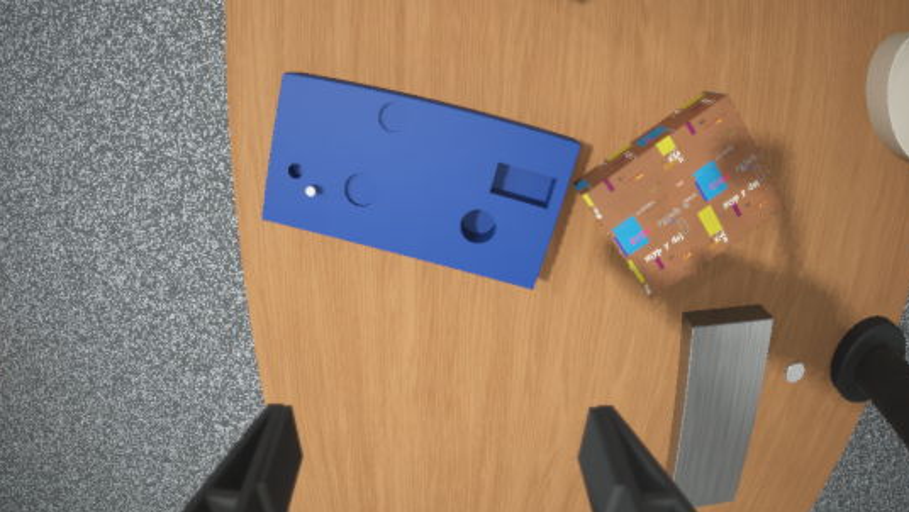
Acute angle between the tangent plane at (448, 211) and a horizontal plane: 0°
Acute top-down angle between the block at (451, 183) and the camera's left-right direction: 14°
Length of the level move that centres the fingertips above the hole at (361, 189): 8 centimetres
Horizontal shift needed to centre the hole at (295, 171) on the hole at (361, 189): 5 centimetres
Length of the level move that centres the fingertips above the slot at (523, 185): 3 centimetres
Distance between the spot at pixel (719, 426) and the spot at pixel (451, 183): 32 centimetres
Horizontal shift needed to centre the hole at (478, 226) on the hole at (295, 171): 13 centimetres
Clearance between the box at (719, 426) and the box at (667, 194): 5 centimetres
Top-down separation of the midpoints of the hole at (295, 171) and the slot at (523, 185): 16 centimetres
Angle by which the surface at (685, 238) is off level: 0°
